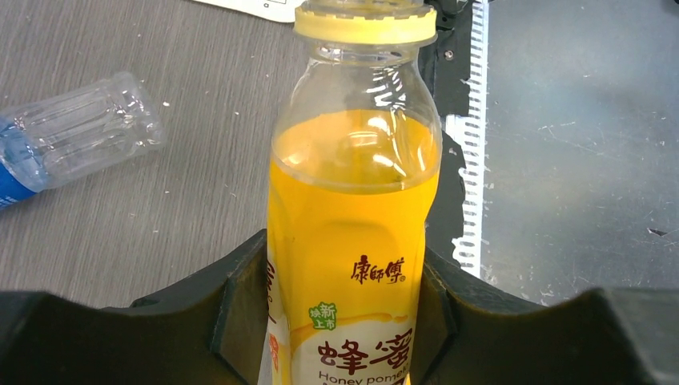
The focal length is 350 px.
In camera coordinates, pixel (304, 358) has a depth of 100 mm.
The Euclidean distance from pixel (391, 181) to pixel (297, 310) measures 45 mm.
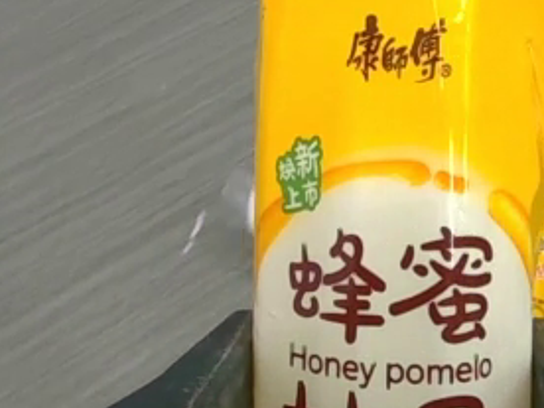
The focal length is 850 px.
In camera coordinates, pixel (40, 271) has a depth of 417 mm.
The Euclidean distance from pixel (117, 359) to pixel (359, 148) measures 293 mm.
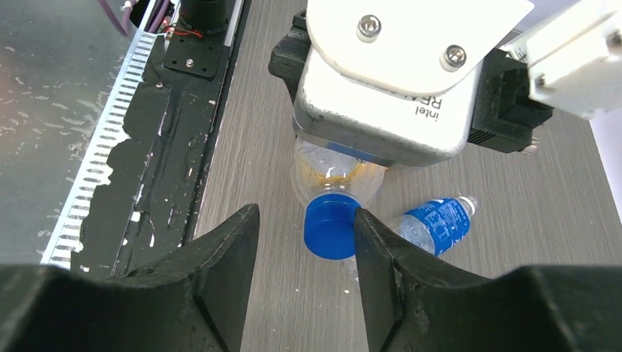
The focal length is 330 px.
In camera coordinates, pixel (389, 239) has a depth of 101 mm.
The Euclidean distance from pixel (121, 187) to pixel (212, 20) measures 263 mm.
